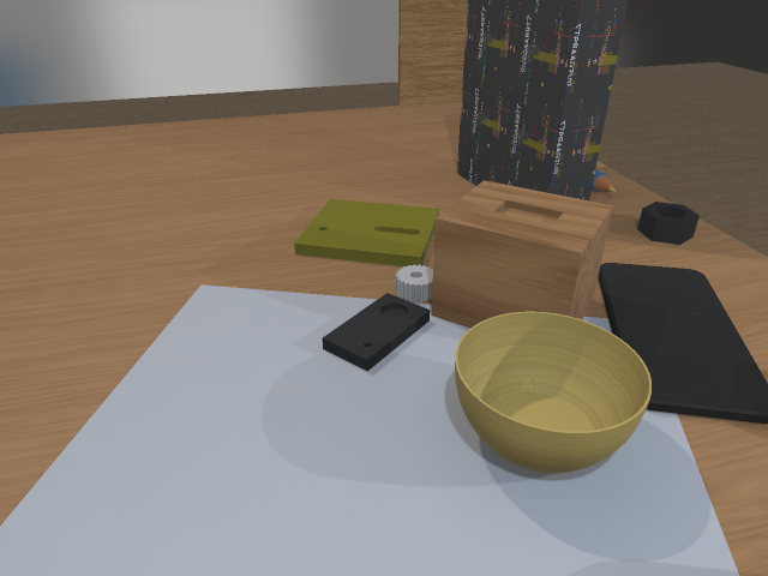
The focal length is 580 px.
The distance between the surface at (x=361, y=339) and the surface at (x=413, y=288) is 6.7 cm.
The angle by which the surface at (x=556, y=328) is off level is 85 deg.
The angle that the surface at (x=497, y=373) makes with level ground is 58 deg.
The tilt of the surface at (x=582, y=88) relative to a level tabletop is 90 deg.
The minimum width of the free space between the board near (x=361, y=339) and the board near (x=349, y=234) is 5.5 cm.
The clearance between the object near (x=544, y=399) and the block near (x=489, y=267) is 2.3 cm.
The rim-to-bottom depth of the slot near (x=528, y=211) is 0.5 cm.
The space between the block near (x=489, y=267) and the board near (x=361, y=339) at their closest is 0.6 cm.
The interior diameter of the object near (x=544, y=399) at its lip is 8.8 cm.
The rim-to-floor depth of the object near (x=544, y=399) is 4.2 cm.
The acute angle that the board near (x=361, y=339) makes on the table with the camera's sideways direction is 53 deg.
